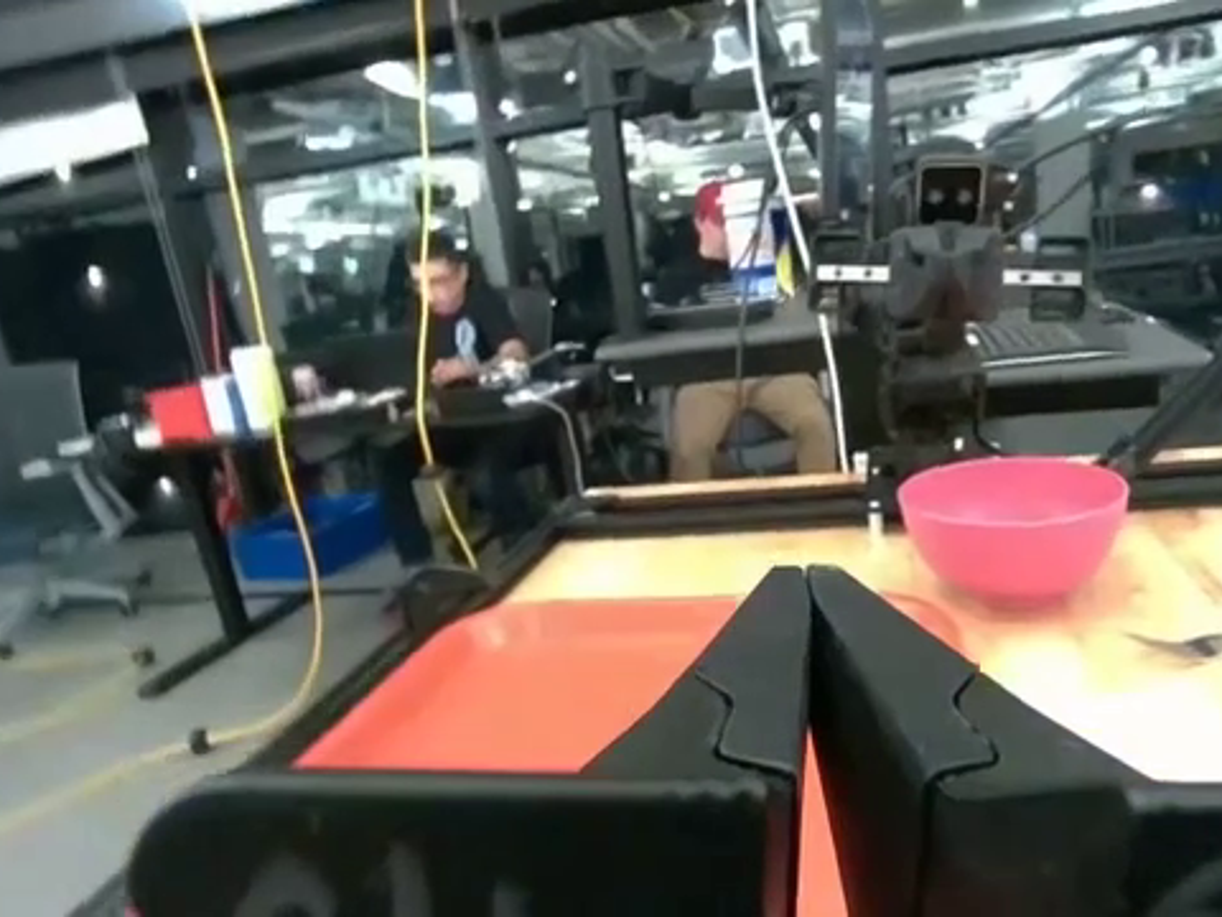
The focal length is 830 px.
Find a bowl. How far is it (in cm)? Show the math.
Pixel: (996, 538)
Endpoints: (907, 531), (1118, 531)
Apparent size = 1118 − 907 = 211 px
Physical size ≈ 13.2 cm
Distance = focal length × physical size ÷ apparent size = 830 × 13.2 ÷ 211 = 51.9 cm
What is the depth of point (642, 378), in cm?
117.7
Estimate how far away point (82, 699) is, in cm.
263.4
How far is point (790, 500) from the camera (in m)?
0.816
